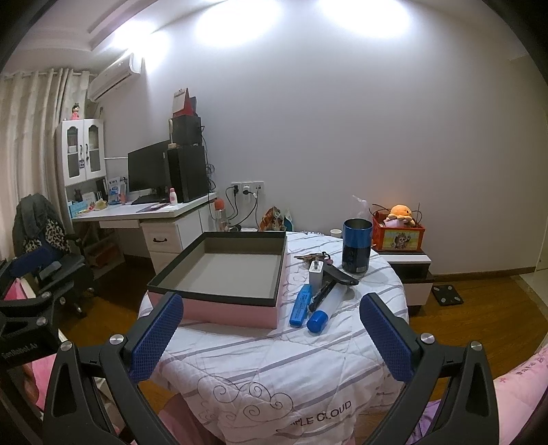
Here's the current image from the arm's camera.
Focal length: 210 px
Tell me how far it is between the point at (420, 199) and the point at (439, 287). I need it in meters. Approx. 0.757 meters
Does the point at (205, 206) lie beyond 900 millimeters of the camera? Yes
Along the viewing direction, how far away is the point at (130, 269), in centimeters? Approx. 191.4 centimeters
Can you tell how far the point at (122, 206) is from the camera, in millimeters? Approx. 1479 millimeters
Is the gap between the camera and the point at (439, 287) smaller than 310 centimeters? Yes
